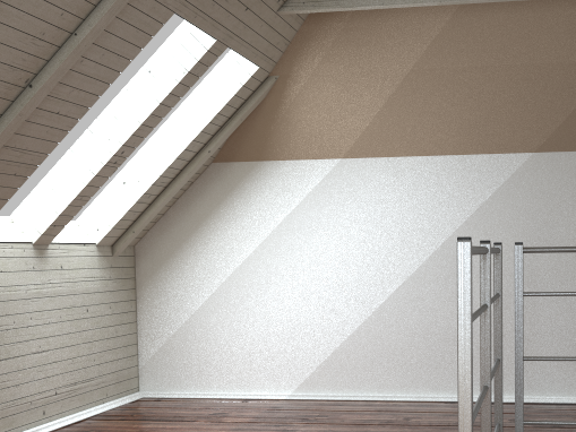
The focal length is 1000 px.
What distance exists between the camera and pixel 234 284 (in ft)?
18.0

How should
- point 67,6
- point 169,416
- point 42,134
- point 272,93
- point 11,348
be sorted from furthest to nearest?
point 272,93
point 169,416
point 11,348
point 42,134
point 67,6

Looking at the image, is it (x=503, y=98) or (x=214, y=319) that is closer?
(x=503, y=98)

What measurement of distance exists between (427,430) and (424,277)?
110 centimetres

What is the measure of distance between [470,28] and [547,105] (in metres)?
0.55

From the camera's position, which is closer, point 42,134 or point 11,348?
point 42,134

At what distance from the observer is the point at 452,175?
5.20 m

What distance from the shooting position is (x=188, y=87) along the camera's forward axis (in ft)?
14.8

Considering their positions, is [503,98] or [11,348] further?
[503,98]

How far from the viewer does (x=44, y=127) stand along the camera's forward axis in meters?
3.81

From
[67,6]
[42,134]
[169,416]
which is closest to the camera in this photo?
[67,6]

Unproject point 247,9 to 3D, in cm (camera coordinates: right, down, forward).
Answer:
(-17, -86, 436)

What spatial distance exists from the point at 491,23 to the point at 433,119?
0.59 meters

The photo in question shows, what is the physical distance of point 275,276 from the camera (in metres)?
5.43

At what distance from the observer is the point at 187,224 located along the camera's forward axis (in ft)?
18.3

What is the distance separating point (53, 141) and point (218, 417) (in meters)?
1.62

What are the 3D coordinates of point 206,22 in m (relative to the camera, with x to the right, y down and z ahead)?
(-0.32, -0.77, 4.15)

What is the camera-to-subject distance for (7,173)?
12.7 ft

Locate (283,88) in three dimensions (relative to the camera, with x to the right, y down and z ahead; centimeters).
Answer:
(-2, -64, 519)

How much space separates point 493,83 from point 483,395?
97.9 inches

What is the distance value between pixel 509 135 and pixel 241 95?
1.37m

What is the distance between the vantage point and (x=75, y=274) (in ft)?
16.2

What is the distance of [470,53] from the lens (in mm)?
4867
